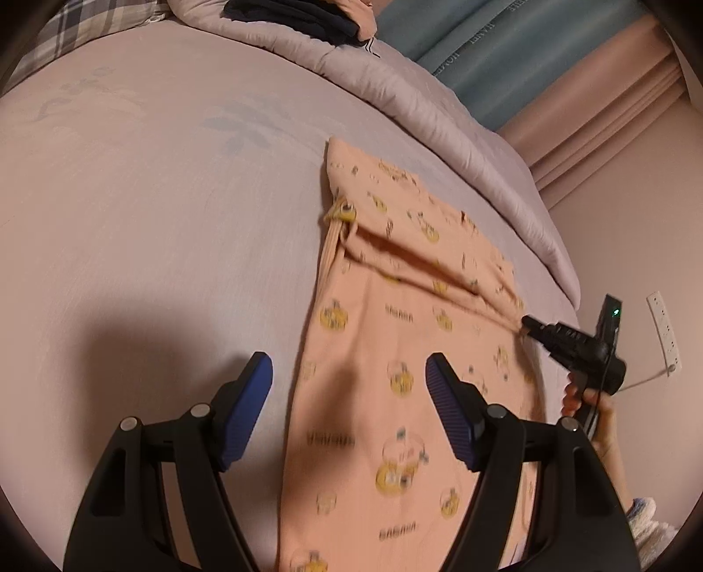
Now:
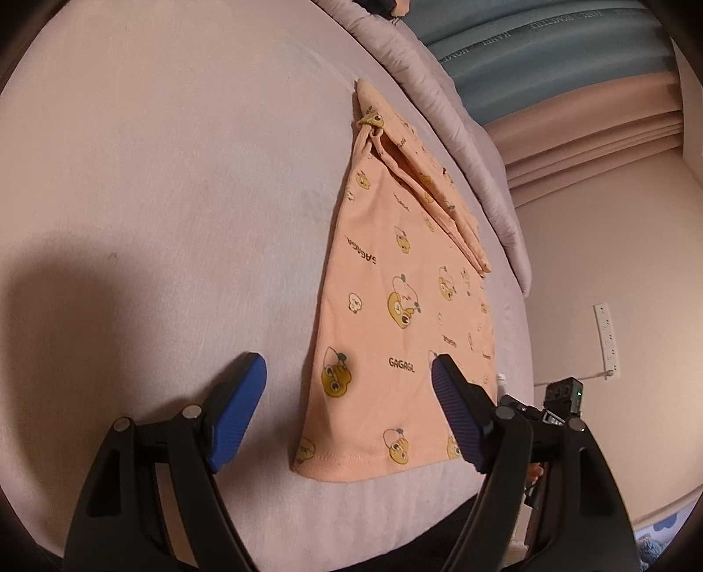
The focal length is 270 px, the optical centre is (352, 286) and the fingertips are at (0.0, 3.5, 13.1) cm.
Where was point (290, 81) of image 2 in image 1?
[216, 196]
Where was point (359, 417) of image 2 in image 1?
out of view
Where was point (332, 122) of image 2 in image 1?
[282, 235]
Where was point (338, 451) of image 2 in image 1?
out of view
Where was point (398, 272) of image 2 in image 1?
[391, 432]
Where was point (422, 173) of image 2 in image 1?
[425, 260]
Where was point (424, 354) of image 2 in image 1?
[430, 505]
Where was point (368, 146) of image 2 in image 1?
[340, 255]
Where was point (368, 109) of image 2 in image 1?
[336, 192]
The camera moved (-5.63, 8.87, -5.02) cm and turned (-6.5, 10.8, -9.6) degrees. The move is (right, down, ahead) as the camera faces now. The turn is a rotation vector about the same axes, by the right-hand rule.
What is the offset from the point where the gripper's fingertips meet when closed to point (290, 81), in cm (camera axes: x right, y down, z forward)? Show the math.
In image 1: (216, 196)
Lens distortion: large, but it mostly cancels out here
Corrected for the turn = (216, 196) rotated by (6.5, -10.8, 9.6) degrees = (159, 116)
Shift in x = 159 − 290 = -131 px
Pixels from centre = 159 − 352 = -193 px
Depth = (focal length × move right − pixels from centre × move ahead) / shift = (270 × (-5.63) − (-193) × (-5.02)) / (-131) = (-1520.1 − 968.86) / (-131) = -2488.96 / (-131) = 19.0 cm
Right of the camera ≈ -5.7 cm
Down from the camera ≈ -18.8 cm
From the fingertips = (right, down, depth) − fingertips = (-5.7, -18.8, 19.0) − (0.0, 3.5, 13.1) = (-5.7, -22.3, 5.9) cm
Between the fingers? no
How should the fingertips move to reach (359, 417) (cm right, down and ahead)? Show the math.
In image 1: out of view, so can't triangulate
Estimated depth ≈ 14.2 cm
Right of the camera ≈ 0.4 cm
Down from the camera ≈ 7.5 cm
From the fingertips = (right, down, depth) − fingertips = (0.4, 7.5, 14.2) − (0.0, 3.5, 13.1) = (0.4, 4.0, 1.1) cm
Between the fingers? no
